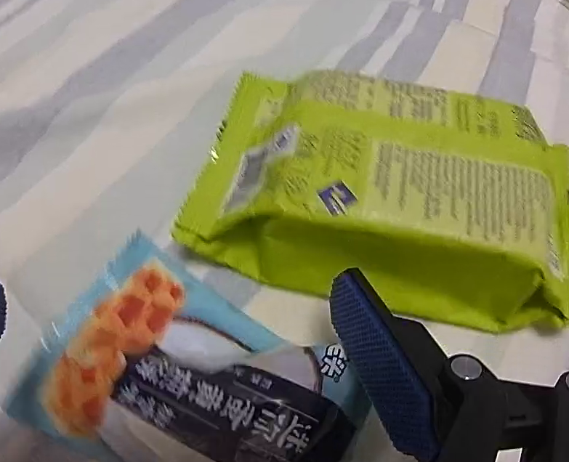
Q: How much distance separates the camera from point (x=310, y=421)?
A: 10.6 centimeters
Q: How far back from the lens is point (x=151, y=256)?
A: 15.3 centimeters
Q: How much more remote from the camera is point (x=227, y=277) than point (x=382, y=436)?
A: 2.8 centimeters
Q: Relative to the camera, is point (x=248, y=220) farther off than point (x=22, y=79)?
A: no
Q: Find the depth of point (x=274, y=324).
A: 15.2 centimeters
Q: dist point (x=274, y=324) to point (x=248, y=220)?
A: 3.8 centimeters
Q: How far is point (x=382, y=436) away from point (x=227, y=277)?
A: 7.9 centimeters
Q: Find the real distance, not the image one, between point (x=151, y=256) and point (x=22, y=79).
A: 15.1 centimeters
